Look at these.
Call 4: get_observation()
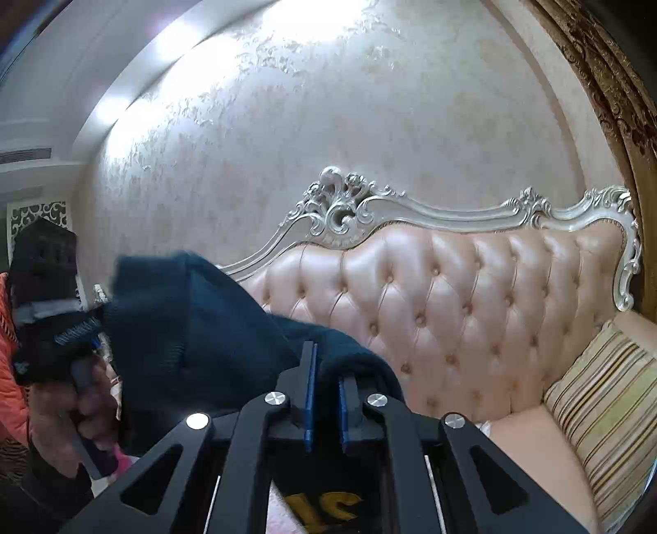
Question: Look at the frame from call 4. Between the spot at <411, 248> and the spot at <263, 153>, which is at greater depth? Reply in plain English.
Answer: The spot at <263, 153> is farther.

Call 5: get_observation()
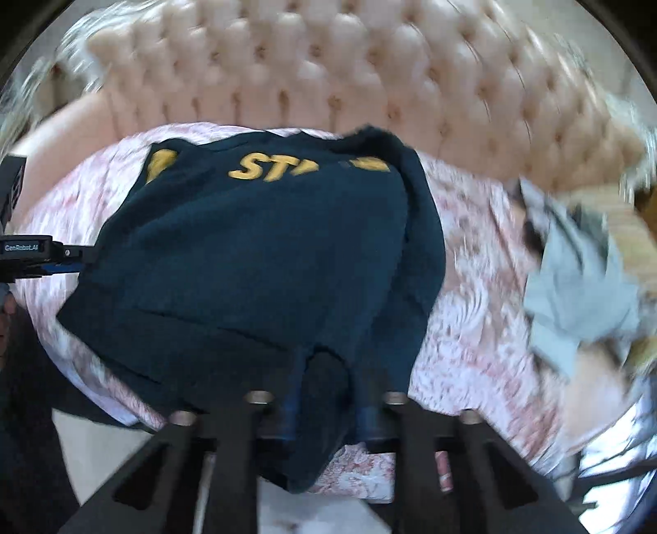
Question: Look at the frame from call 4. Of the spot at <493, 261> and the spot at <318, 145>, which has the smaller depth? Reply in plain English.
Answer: The closer one is the spot at <493, 261>.

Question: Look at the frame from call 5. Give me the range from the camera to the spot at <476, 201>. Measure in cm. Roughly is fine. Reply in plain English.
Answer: 41 cm.

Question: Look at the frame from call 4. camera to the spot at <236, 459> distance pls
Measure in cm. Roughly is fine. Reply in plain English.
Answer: It's about 5 cm away.

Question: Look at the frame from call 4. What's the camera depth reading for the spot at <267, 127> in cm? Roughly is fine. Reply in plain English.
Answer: Roughly 88 cm from the viewpoint.

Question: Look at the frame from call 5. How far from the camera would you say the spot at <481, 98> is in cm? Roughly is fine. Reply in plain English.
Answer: It's roughly 41 cm from the lens.

